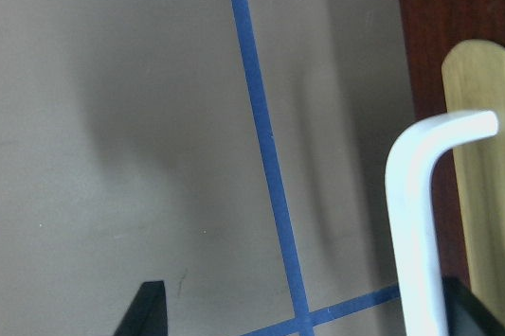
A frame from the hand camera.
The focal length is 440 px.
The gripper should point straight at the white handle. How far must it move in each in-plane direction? 37 millimetres right and 58 millimetres up.
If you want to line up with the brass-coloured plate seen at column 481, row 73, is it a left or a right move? Right.
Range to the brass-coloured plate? It's roughly 136 millimetres from the lens.
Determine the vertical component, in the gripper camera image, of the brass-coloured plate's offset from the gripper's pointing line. Should be 78 millimetres up.
